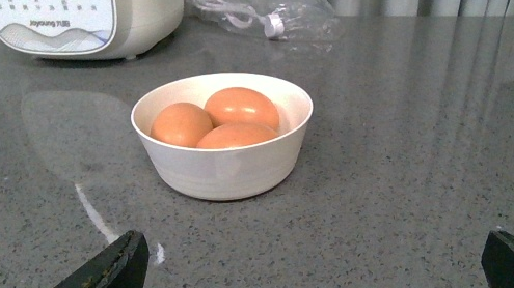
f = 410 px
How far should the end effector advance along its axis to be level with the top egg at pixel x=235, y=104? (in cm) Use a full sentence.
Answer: To be level with the top egg at pixel x=235, y=104, the gripper must still advance 19.4 centimetres.
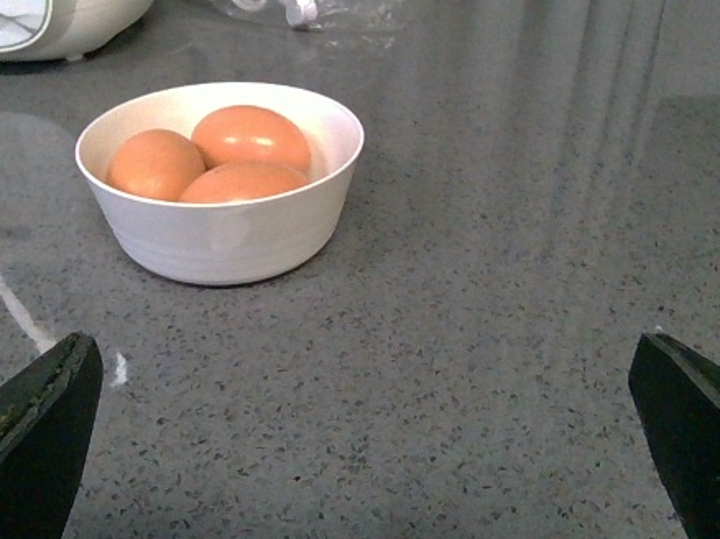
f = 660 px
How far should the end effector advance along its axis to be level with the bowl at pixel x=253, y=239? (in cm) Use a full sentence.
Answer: To be level with the bowl at pixel x=253, y=239, the gripper must still advance 12.3 centimetres.
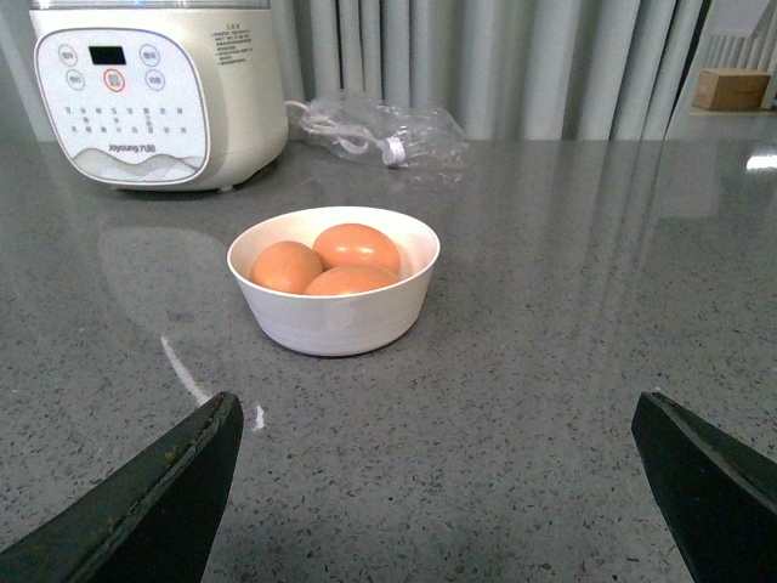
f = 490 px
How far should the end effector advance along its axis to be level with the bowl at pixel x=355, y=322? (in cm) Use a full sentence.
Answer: To be level with the bowl at pixel x=355, y=322, the gripper must still advance 12.2 centimetres.
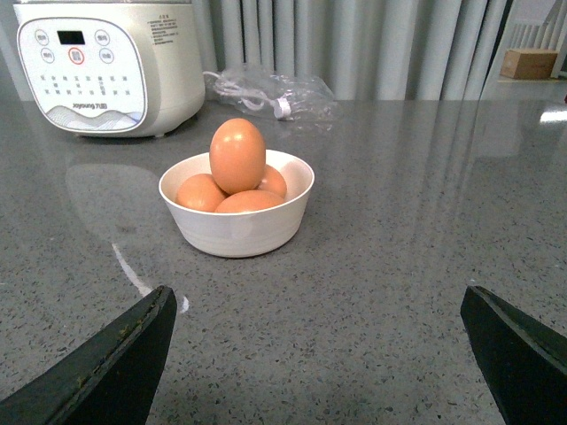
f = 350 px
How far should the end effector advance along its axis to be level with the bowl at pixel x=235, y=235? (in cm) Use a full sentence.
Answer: To be level with the bowl at pixel x=235, y=235, the gripper must still advance 12.1 centimetres.
